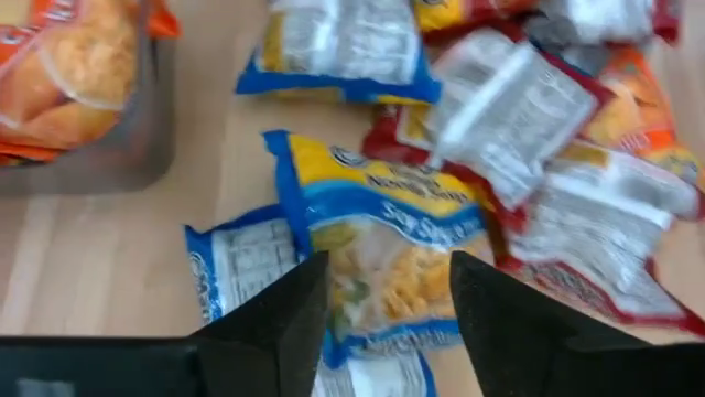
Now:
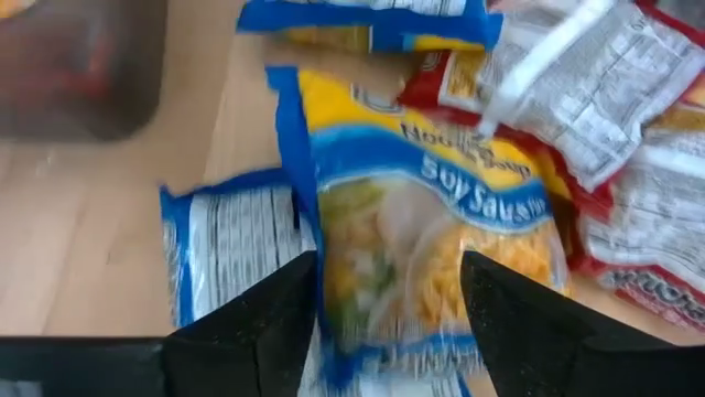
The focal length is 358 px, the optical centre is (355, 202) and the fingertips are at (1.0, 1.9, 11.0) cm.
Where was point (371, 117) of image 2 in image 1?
[346, 173]
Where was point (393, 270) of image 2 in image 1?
[366, 286]
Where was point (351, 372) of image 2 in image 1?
[343, 354]
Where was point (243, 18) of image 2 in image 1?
[241, 85]
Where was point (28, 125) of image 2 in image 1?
[73, 183]
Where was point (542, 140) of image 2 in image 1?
[475, 172]
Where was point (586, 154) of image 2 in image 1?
[505, 185]
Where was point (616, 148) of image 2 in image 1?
[524, 181]
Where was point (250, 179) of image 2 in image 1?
[254, 216]
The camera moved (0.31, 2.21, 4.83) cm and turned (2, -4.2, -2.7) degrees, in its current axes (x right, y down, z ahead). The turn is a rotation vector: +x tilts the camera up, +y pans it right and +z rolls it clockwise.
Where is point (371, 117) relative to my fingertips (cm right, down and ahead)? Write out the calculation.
Match in image 1: (346, 173)
Lens distortion: small
Corrected for the turn = (346, 173) rotated by (-2, 4.2, 2.7) degrees = (373, 186)
Disparity in y = 186 - 117 = 69 px
Pixels from centre = 186 - 202 = -16 px
Depth = (focal length · move down - pixels from centre · move ahead) / disparity = (358 · 2.21 - (-16) · 4.83) / 69 = (791.18 - (-77.28)) / 69 = 868.46 / 69 = 12.6 cm
Right of the camera = (x - centre x) · depth / focal length = (371 - 355) · 12.6 / 358 = 0.6 cm
Down from the camera = (y - centre y) · depth / focal length = (117 - 202) · 12.6 / 358 = -3.0 cm
From the fingertips = (right, down, depth) - fingertips = (0.6, -3.0, 12.6) - (1.0, 1.9, 11.0) = (-0.4, -4.9, 1.6) cm
Is that point where the fingertips would close? no
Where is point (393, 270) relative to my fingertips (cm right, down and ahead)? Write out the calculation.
Match in image 1: (366, 286)
Lens distortion: small
Corrected for the turn = (366, 286) rotated by (-2, 4.2, 2.7) degrees = (388, 301)
Disparity in y = 301 - 270 = 31 px
Pixels from centre = 301 - 202 = 99 px
Depth = (focal length · move down - pixels from centre · move ahead) / disparity = (358 · 2.21 - 99 · 4.83) / 31 = (791.18 - 478.17) / 31 = 313.01 / 31 = 10.1 cm
Right of the camera = (x - centre x) · depth / focal length = (393 - 355) · 10.1 / 358 = 1.1 cm
Down from the camera = (y - centre y) · depth / focal length = (270 - 202) · 10.1 / 358 = 1.9 cm
From the fingertips = (right, down, depth) - fingertips = (1.1, 1.9, 10.1) - (1.0, 1.9, 11.0) = (0.1, 0.0, -0.9) cm
Is that point where the fingertips would close? yes
